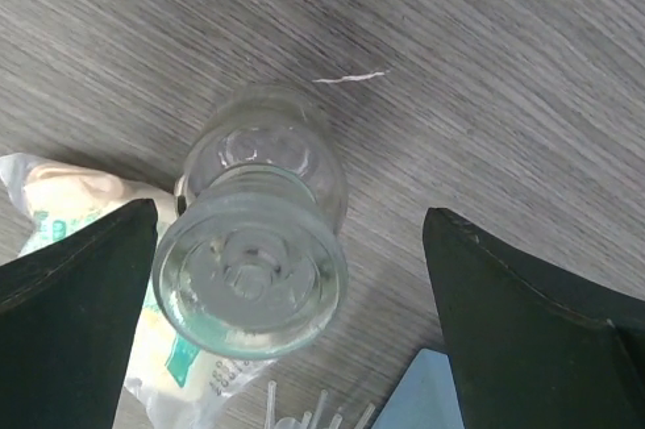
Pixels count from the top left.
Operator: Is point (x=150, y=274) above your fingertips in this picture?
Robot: No.
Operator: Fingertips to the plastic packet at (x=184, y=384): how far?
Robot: Approx. 80 mm.
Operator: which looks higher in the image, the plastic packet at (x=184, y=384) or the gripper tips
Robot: The gripper tips.
